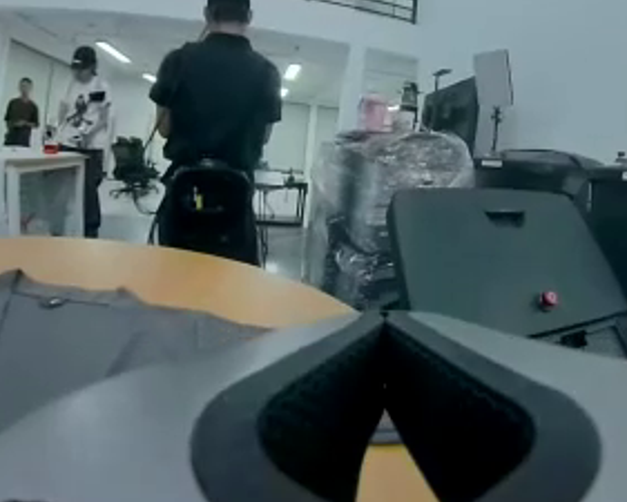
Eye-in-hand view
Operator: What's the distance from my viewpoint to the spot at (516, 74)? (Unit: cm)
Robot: 206.5 centimetres or so.
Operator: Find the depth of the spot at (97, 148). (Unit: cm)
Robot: I'd estimate 254.9 centimetres.
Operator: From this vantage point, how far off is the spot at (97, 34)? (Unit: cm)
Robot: Somewhere near 407.8 centimetres.
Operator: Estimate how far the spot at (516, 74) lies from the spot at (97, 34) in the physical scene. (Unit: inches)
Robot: About 222.5 inches, straight-line.
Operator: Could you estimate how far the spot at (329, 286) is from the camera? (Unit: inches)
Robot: The spot at (329, 286) sits about 48.9 inches away.
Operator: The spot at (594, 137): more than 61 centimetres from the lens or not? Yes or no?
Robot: Yes.
